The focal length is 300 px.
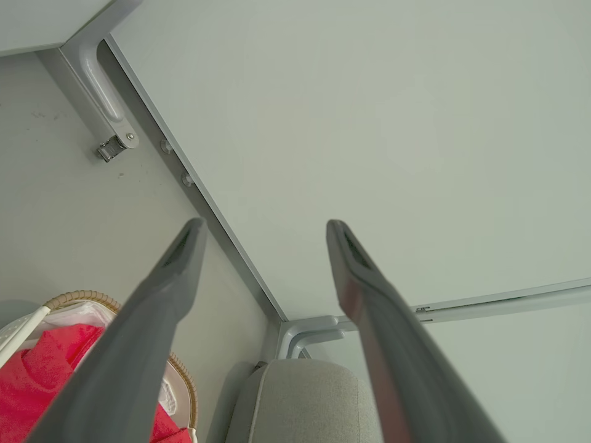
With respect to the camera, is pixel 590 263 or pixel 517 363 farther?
pixel 517 363

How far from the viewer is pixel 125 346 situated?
0.204ft

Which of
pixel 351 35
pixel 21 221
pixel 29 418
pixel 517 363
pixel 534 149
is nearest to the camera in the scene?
pixel 29 418

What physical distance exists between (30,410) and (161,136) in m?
0.639

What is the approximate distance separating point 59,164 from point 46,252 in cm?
15.9

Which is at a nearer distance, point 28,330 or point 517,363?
point 28,330

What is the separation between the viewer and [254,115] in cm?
61.2

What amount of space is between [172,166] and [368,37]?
0.535 meters

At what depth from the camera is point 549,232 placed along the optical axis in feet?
2.244

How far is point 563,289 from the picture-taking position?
78.2 centimetres

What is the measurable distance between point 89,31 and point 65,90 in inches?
5.90

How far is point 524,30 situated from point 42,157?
796mm

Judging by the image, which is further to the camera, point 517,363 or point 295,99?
point 517,363

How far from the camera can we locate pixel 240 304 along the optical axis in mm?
897

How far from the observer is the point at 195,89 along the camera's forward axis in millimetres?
593

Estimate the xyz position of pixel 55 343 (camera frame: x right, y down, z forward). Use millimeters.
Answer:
(-261, 134, 297)

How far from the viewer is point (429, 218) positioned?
0.708 metres

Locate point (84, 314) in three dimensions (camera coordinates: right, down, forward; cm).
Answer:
(-25.6, 11.4, 33.8)

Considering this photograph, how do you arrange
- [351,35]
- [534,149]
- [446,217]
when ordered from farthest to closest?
[446,217] → [534,149] → [351,35]

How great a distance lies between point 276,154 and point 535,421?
1292 millimetres

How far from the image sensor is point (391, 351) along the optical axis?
2.67 inches

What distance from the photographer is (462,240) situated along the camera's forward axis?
73.1 centimetres

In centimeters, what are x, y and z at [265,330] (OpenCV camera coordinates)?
(-10.0, 35.9, 99.3)
